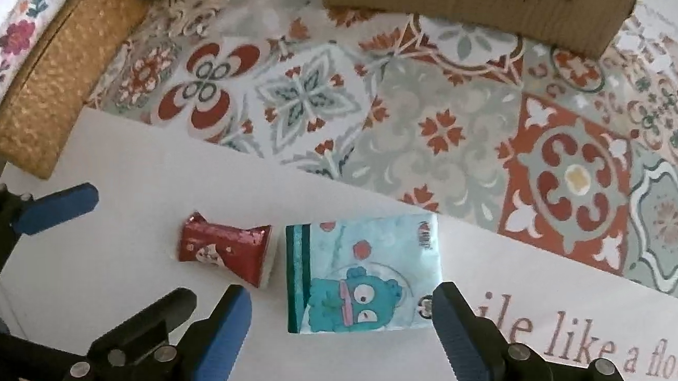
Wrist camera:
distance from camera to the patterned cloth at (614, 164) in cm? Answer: 15.4
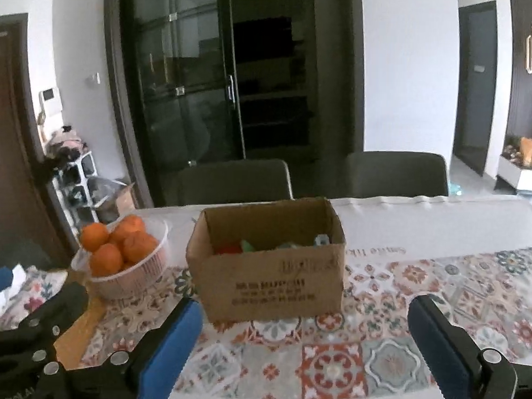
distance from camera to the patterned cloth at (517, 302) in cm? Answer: 42.0
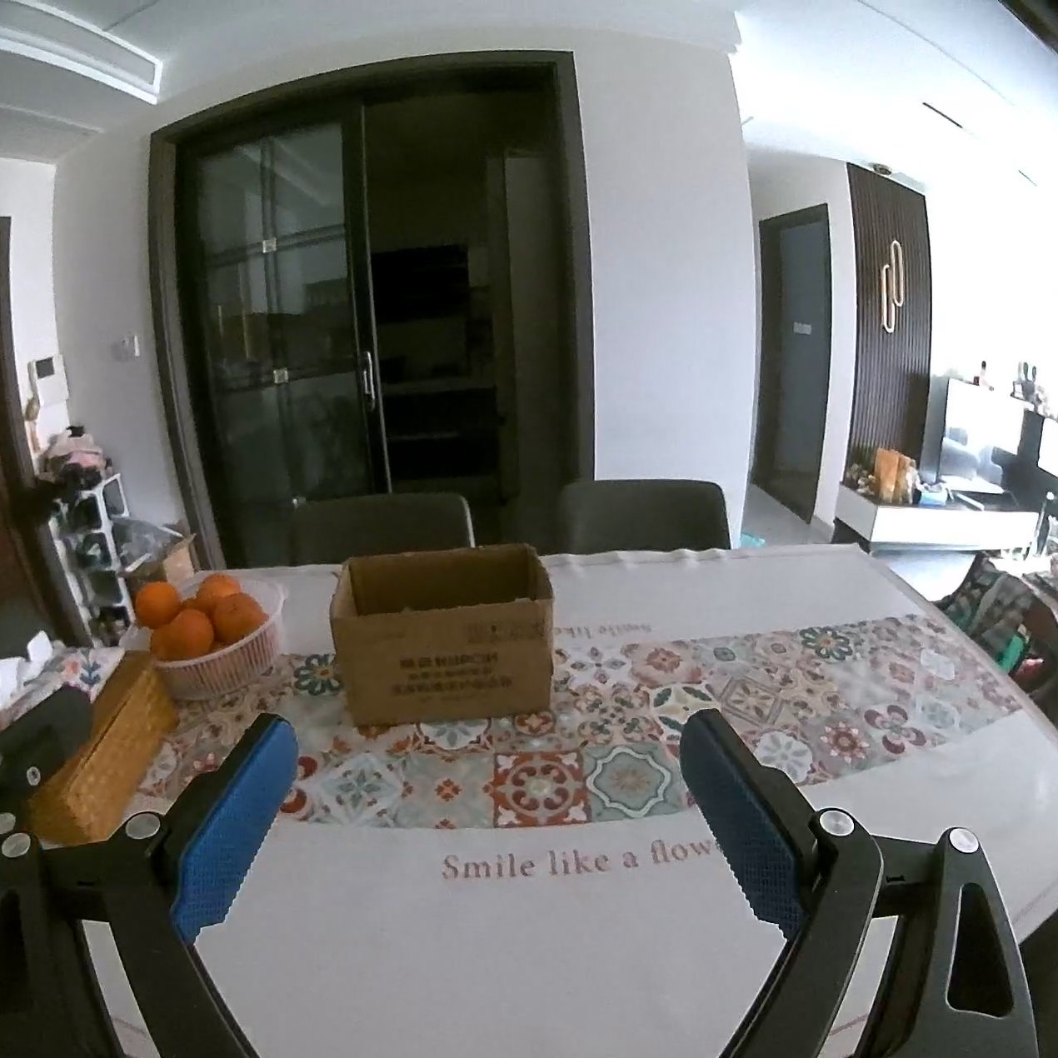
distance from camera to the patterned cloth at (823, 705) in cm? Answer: 53.5
